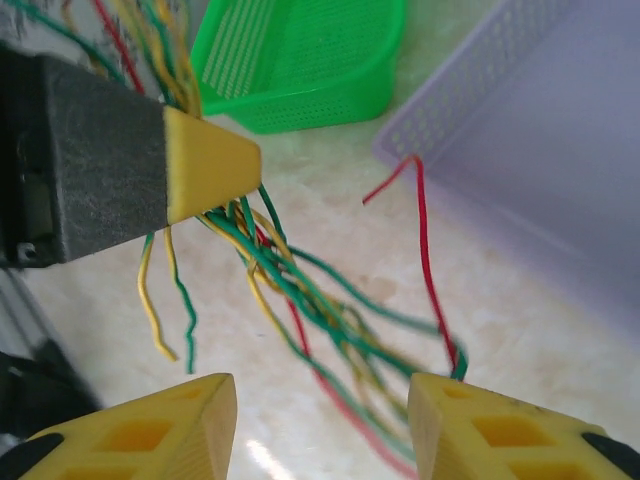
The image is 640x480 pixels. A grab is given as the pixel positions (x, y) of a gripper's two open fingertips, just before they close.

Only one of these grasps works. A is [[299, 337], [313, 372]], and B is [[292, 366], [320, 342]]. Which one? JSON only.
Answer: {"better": "B", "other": "slips"}

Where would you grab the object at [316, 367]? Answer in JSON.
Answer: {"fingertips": [[300, 372], [322, 349]]}

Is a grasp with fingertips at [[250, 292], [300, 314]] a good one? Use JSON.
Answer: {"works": false, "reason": "misses"}

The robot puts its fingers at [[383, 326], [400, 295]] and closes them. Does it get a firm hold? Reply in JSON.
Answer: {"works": false, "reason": "off_balance"}

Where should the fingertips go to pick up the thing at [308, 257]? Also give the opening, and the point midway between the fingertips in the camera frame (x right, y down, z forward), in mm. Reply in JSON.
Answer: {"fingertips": [[309, 282], [332, 256]], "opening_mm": 31, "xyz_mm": [0, 23, 355]}

